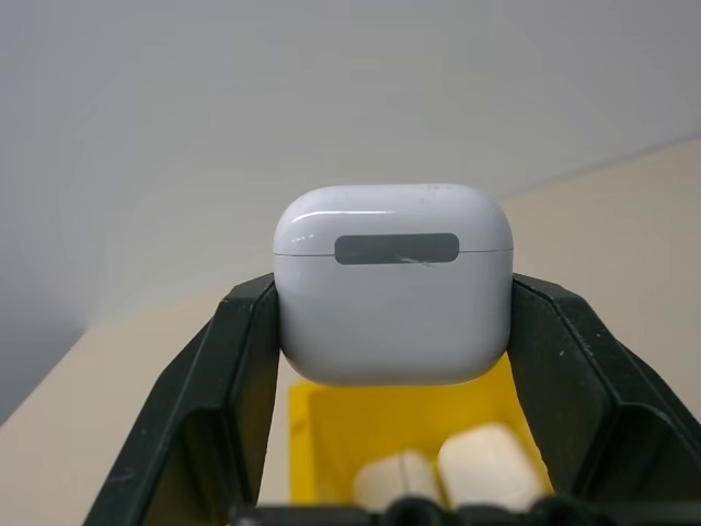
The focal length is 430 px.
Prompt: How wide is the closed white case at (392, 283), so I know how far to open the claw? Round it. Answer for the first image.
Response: 5 cm

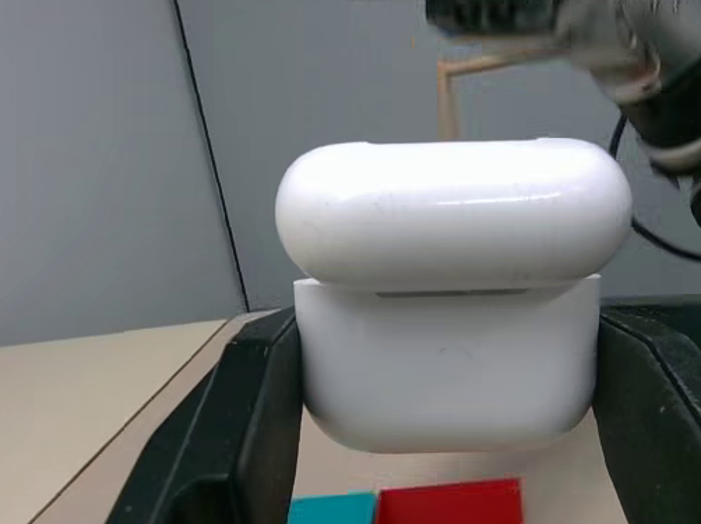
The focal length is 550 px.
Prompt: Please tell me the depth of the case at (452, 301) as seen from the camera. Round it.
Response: 8 cm

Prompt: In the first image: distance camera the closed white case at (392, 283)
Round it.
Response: 9 cm

